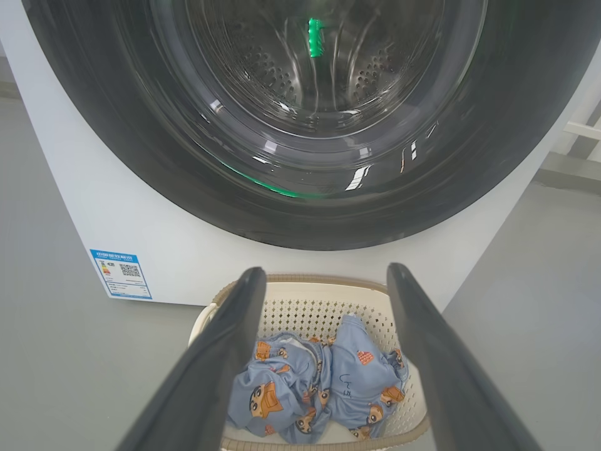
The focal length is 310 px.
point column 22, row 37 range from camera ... 29.3 centimeters
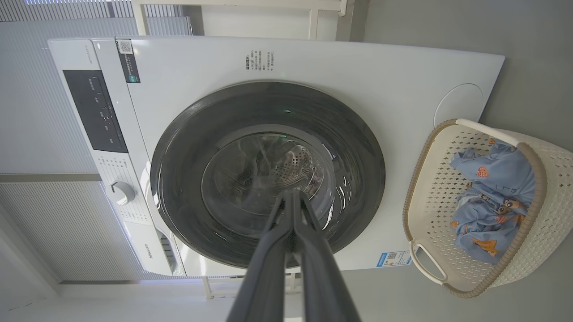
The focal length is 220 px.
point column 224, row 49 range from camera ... 33.8 centimeters
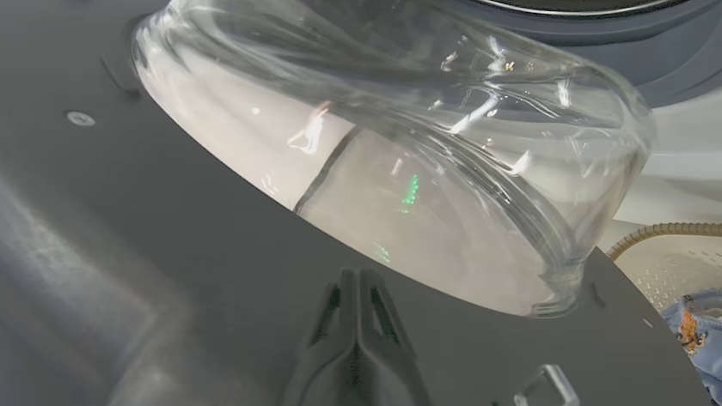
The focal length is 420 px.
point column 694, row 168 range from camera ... 31.4 centimeters
